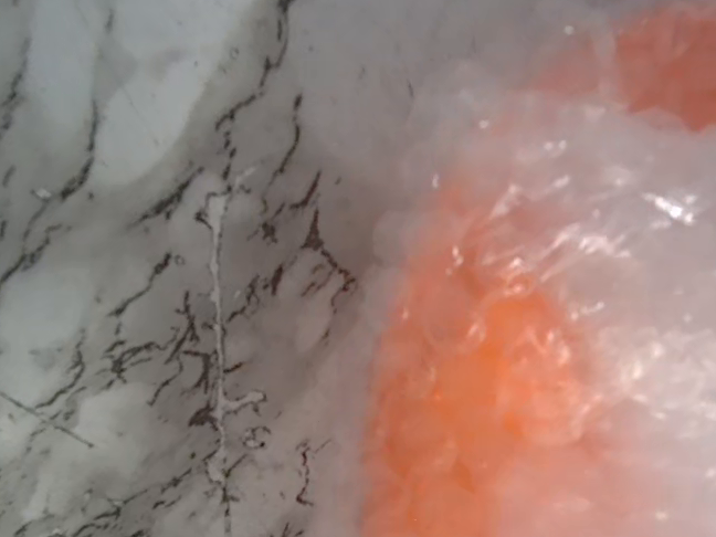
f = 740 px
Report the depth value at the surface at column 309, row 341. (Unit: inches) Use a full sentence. Relative to the camera, the surface at column 309, row 341 sits at a depth of 5.9 inches.
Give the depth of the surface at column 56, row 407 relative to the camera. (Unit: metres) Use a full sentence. In this image, the depth of the surface at column 56, row 407 is roughly 0.146 metres.
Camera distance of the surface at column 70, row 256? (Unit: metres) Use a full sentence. The estimated depth of the surface at column 70, row 256 from the camera is 0.143 metres.
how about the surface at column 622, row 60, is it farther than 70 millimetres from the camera Yes.
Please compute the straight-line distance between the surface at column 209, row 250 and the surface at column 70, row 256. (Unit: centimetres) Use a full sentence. Between the surface at column 209, row 250 and the surface at column 70, row 256, the distance is 2.6 centimetres.
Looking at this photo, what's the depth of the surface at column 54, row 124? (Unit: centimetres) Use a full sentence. The surface at column 54, row 124 lies at roughly 14.0 centimetres from the camera.
